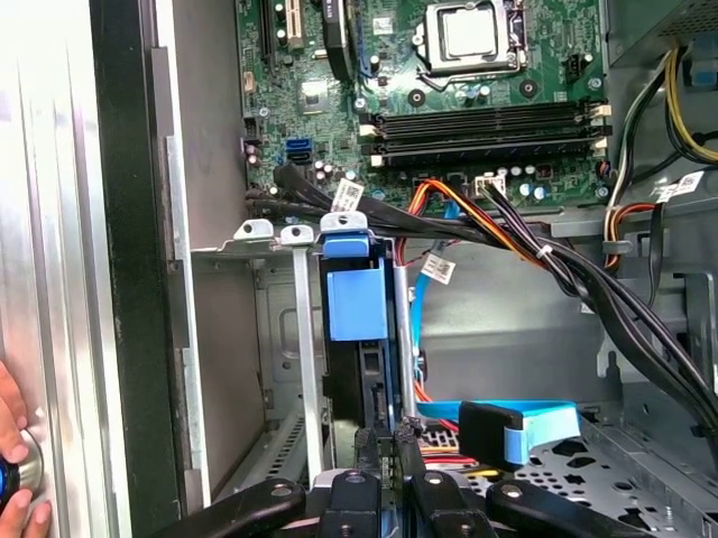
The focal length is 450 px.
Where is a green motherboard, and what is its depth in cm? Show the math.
Pixel: (295, 98)
Edges: (242, 104), (555, 104)
Size in pixels = 555 - 242 = 313 px
Actual size: about 21.0 cm
Distance = focal length * actual size / size in pixels = 450 * 21.0 / 313 = 30.2 cm
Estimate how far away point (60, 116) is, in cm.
33.3
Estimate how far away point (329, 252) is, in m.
0.162
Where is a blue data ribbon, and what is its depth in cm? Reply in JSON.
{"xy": [550, 419], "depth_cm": 12.1}
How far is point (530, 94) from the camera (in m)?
0.295
